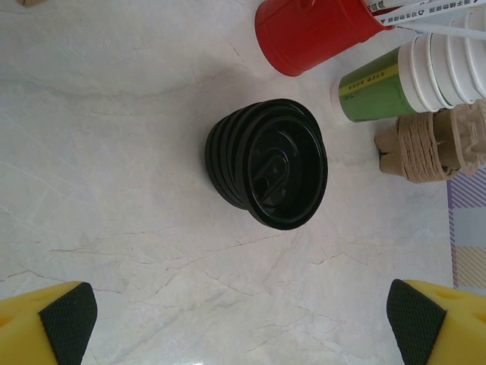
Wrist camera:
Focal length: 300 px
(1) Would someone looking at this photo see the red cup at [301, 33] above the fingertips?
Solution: yes
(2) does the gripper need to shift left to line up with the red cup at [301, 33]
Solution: no
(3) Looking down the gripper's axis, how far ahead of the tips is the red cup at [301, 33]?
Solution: about 0.257 metres
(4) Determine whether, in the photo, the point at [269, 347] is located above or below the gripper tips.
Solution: below
